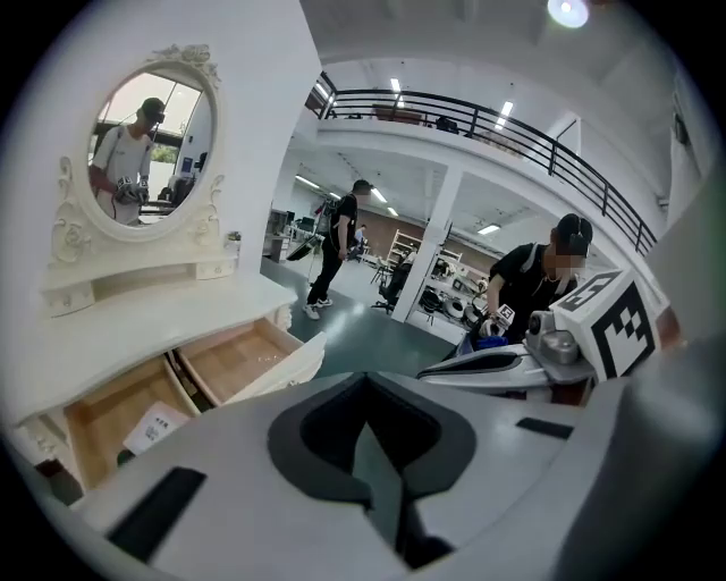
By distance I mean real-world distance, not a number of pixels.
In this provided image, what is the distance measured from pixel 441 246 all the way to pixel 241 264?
2354 millimetres

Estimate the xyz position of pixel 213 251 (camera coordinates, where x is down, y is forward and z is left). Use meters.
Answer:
(-0.167, 0.594, 0.656)

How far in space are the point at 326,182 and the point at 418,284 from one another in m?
4.342

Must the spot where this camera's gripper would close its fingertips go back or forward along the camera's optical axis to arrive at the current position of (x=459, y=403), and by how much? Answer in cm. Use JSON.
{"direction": "back", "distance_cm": 4.8}

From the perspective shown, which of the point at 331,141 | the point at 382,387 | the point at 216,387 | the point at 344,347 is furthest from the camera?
the point at 331,141

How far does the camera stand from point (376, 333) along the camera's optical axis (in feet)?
7.396

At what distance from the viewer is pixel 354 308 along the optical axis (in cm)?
276.1

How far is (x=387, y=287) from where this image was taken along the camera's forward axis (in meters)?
3.197

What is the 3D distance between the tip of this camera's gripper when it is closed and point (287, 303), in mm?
622

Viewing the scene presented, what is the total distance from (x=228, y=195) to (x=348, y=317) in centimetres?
203.6

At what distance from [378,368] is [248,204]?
1.675 m

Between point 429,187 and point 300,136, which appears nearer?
point 300,136

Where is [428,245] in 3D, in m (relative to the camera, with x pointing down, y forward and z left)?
(-0.613, 2.260, -0.879)

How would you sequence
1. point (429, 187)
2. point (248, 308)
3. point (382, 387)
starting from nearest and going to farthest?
point (382, 387) < point (248, 308) < point (429, 187)

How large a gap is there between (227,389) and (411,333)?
2493 millimetres

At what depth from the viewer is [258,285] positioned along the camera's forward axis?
0.663 meters

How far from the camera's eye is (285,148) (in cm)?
72.9

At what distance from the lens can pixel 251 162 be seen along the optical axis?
1.972 ft

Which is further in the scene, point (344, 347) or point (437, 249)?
point (437, 249)

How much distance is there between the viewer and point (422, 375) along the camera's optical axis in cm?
14.0

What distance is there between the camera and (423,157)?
1.980 metres

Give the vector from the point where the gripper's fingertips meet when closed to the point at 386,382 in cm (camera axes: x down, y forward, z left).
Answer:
(-0.1, -2.2, -0.4)

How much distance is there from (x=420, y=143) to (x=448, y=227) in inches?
50.66

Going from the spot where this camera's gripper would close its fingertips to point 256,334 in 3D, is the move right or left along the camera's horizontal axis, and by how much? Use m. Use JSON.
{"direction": "left", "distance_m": 0.422}

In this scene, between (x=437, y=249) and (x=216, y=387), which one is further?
(x=437, y=249)

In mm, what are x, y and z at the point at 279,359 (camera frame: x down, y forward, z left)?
(237, 526, 290)

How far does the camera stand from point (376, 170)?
3.461m
